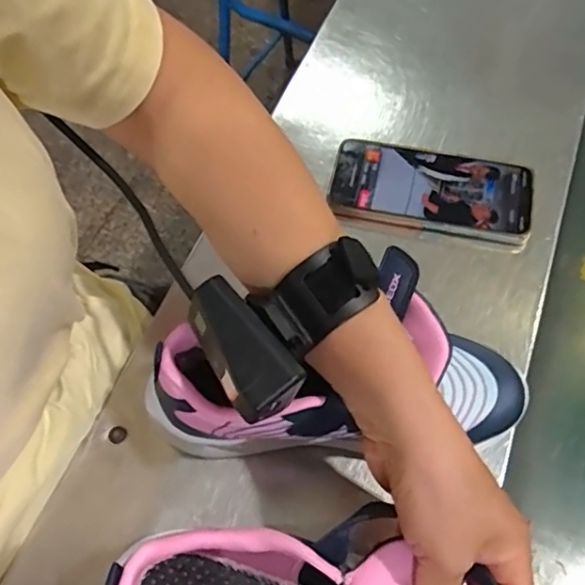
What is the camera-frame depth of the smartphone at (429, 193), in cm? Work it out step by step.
Edges: (332, 174), (531, 209)
Physical size across the view ≈ 16.9 cm
Size in the image = √((531 − 332)² + (209 − 174)²) = 202 px
Focal length ≈ 580 px
Depth = focal length × physical size ÷ size in the image = 580 × 16.9 ÷ 202 = 48.5 cm
